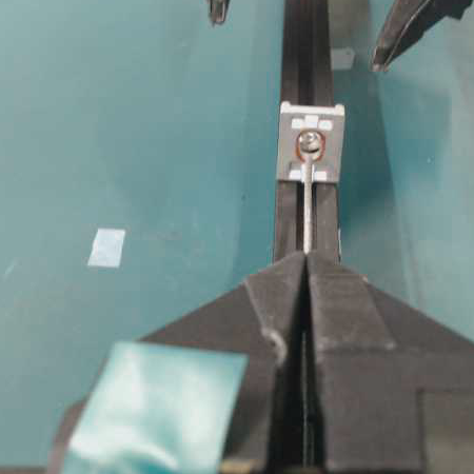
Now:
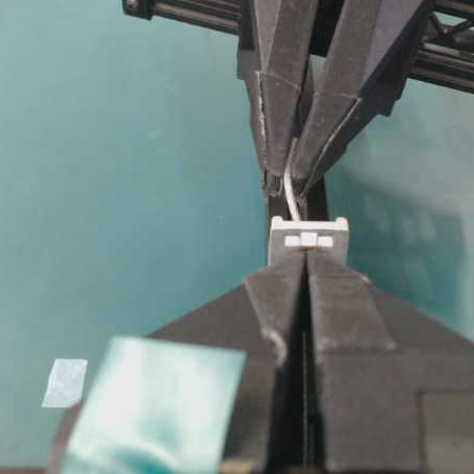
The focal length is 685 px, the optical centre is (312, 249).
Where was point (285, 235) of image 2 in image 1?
[292, 118]
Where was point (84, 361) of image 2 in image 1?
[122, 231]
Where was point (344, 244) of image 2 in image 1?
[341, 127]
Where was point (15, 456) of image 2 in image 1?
[66, 299]
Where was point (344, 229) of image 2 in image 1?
[341, 113]
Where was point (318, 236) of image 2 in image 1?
[319, 119]
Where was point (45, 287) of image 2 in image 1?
[89, 172]
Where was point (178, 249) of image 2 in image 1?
[203, 146]
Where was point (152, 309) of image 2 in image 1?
[180, 193]
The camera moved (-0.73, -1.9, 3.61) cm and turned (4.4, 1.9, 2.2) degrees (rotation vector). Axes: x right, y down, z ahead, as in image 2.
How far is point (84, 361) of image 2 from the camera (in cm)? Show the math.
Same point in image 1: (122, 231)
Lens distortion: small
Without the rotation = (122, 231) rotated by (-4.4, -1.9, -2.2) degrees = (97, 292)
Disparity in y = 292 - 361 = -69 px
Pixels from centre = 292 - 249 = 43 px
Depth = (focal length * move down - pixels from centre * move ahead) / disparity = (685 * (-1.9) - 43 * 3.61) / (-69) = (-1301.5 - 155.23) / (-69) = -1456.73 / (-69) = 21.1 cm
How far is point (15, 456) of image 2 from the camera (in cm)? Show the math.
Same point in image 1: (66, 299)
Lens distortion: small
Without the rotation = (66, 299) rotated by (-4.4, -1.9, -2.2) degrees = (41, 363)
Disparity in y = 363 - 456 = -93 px
Pixels from centre = 363 - 249 = 114 px
Depth = (focal length * move down - pixels from centre * move ahead) / disparity = (685 * (-1.9) - 114 * 3.61) / (-93) = (-1301.5 - 411.54) / (-93) = -1713.04 / (-93) = 18.4 cm
